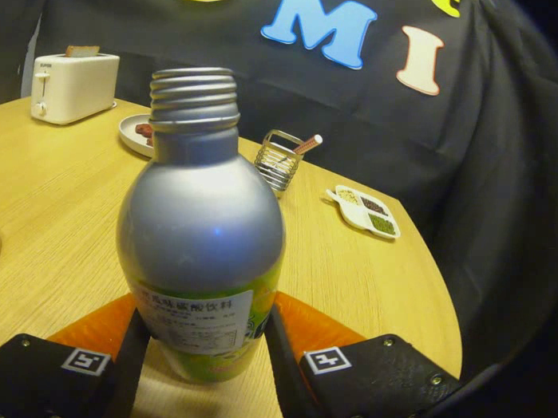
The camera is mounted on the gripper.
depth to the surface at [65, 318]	5.6 inches
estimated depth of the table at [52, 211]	8.6 inches
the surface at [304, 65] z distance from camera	25.4 inches
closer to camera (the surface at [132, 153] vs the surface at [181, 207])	the surface at [181, 207]
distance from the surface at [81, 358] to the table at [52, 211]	10.3 inches
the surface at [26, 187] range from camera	8.9 inches
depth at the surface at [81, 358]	2.2 inches
